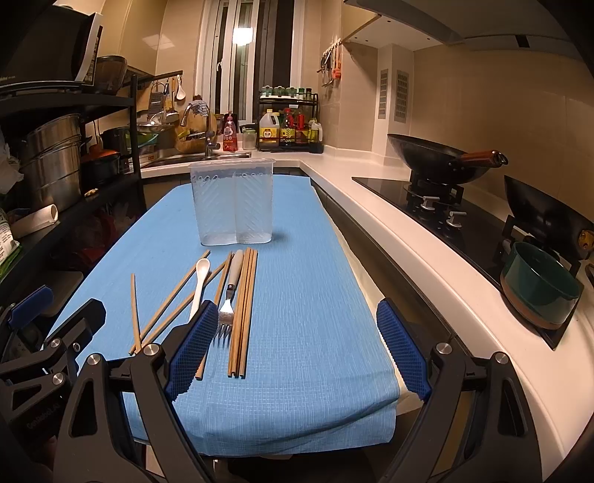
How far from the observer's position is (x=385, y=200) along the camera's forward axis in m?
0.545

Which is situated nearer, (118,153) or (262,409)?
(262,409)

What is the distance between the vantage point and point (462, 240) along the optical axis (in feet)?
1.147

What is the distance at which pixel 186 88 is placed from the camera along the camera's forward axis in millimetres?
1195

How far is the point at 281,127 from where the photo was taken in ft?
4.387

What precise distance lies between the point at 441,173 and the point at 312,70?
1367 millimetres

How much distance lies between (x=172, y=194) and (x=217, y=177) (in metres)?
0.467

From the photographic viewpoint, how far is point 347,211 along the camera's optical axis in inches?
21.64

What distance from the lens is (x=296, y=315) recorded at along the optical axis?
27.7cm

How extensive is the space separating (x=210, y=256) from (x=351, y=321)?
26.2 centimetres

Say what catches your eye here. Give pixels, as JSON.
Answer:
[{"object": "green pot", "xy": [540, 286]}]

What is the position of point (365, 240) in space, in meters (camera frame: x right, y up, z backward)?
(0.160, 0.007, -0.514)

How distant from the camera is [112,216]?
83.5 cm

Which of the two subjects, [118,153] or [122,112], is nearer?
[118,153]

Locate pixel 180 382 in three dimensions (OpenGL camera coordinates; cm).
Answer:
(-4.3, -5.1, -6.5)

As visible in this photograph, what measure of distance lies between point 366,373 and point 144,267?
38.5 centimetres

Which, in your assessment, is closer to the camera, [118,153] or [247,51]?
[118,153]

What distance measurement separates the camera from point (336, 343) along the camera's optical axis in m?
0.240
